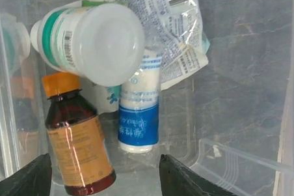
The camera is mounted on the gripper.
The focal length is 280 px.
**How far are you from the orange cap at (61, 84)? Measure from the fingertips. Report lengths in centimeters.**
My estimate: 9 centimeters.

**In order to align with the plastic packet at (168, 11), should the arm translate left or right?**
Confirmed: right.

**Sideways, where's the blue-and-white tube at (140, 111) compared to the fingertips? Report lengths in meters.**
0.03 meters to the right.

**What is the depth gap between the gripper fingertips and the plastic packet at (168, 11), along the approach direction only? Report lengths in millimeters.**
Roughly 141 millimeters ahead of the tips.

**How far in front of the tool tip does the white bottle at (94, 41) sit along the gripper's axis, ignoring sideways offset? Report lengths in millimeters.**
59 millimeters from the fingertips.

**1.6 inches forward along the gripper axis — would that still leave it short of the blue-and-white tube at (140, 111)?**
yes

